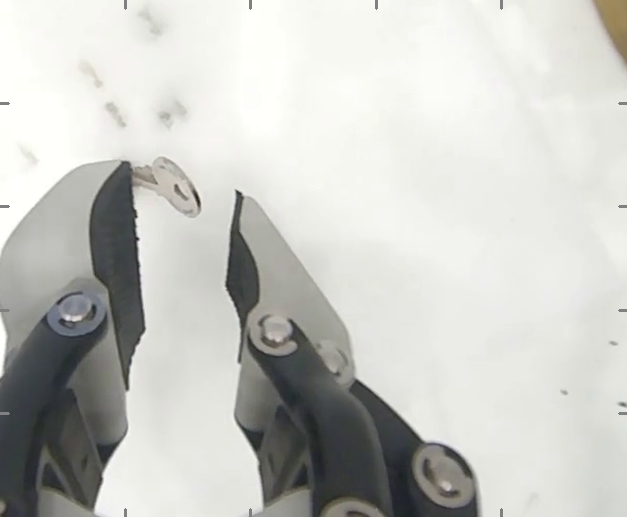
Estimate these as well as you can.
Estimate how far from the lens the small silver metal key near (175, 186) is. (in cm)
The depth is 14.0 cm.
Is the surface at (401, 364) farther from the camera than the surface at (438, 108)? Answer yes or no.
yes
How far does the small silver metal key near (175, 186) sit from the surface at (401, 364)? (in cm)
My estimate is 9.6 cm.
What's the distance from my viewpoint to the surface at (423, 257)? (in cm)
It's about 16.6 cm away.
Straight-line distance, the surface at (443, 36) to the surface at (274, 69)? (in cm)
Looks like 4.9 cm.
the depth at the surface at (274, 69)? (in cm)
Roughly 14.0 cm.
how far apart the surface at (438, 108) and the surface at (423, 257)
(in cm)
Roughly 4.6 cm.
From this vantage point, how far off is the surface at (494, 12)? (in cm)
Roughly 14.6 cm.
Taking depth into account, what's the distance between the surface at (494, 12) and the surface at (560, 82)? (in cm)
~2.8 cm
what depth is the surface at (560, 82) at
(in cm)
It's 15.5 cm away.
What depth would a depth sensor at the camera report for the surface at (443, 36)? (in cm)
Roughly 14.6 cm.
